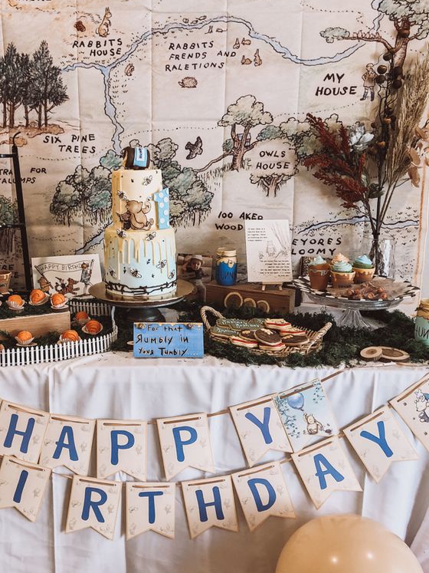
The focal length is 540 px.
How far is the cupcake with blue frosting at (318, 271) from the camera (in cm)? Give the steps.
Edge pixels: (318, 255), (318, 291)
True size ≈ 12.1 cm
Size in the image = 291 − 255 = 36 px
Depth = focal length × true size ÷ size in the image = 540 × 12.1 ÷ 36 = 181.5 cm
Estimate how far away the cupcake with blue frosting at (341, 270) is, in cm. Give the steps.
Edge pixels: (339, 252), (339, 287)
True size ≈ 11.4 cm
Size in the image = 287 − 252 = 35 px
Depth = focal length × true size ÷ size in the image = 540 × 11.4 ÷ 35 = 175.9 cm
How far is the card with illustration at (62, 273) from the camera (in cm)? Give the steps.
Edge pixels: (33, 279), (101, 274)
True size ≈ 25.7 cm
Size in the image = √((101 − 33)² + (279 − 274)²) = 68 px
Depth = focal length × true size ÷ size in the image = 540 × 25.7 ÷ 68 = 204.1 cm
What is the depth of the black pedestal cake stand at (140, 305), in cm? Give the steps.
Edge pixels: (89, 294), (195, 289)
True size ≈ 35.0 cm
Size in the image = √((195 − 89)² + (294 − 289)²) = 106 px
Depth = focal length × true size ÷ size in the image = 540 × 35.0 ÷ 106 = 178.3 cm
